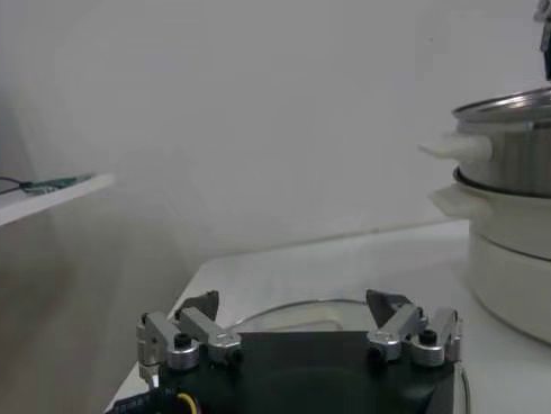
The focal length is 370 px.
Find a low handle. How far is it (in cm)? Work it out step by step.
Location: (467, 149)
Edge pixels: (421, 144), (491, 151)
Span in the image = sqrt((491 - 421)^2 + (151 - 144)^2) = 70 px
Actual span ≈ 7.1 cm
Distance = focal length * actual span / span in the image = 370 * 7.1 / 70 = 37.5 cm
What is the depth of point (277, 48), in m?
0.660
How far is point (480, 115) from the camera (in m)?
0.334
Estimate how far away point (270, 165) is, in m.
0.713
